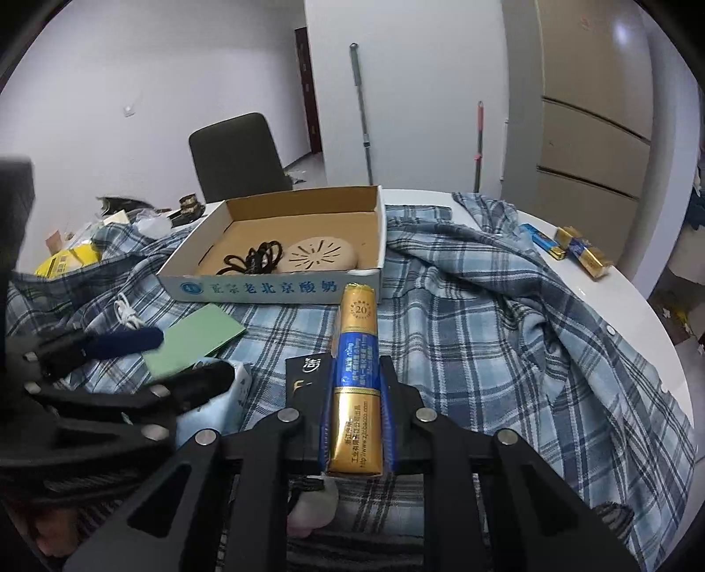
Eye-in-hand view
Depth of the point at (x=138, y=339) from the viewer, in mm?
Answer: ~134 mm
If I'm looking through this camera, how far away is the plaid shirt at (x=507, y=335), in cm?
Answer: ~19.7 cm
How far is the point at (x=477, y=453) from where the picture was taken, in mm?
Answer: ~62 mm
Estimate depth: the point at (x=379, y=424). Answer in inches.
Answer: ~3.6 in
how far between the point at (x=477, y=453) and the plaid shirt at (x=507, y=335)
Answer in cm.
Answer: ~16.4 cm
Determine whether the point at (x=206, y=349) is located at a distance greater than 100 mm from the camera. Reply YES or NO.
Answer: YES
